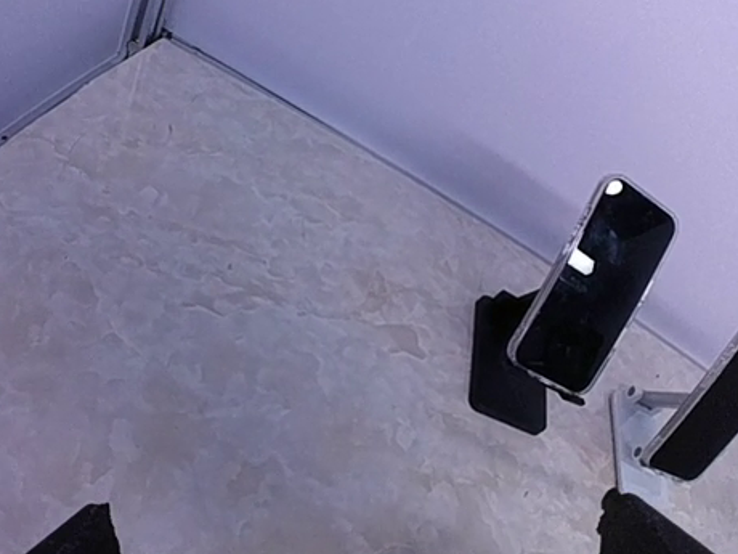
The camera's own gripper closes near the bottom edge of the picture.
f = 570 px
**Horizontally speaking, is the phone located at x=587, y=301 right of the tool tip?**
yes

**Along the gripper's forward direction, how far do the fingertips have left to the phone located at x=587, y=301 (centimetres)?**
approx. 25.4 cm

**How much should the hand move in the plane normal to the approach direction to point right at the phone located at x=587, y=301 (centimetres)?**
right: 16.2 cm; down: 10.1 cm

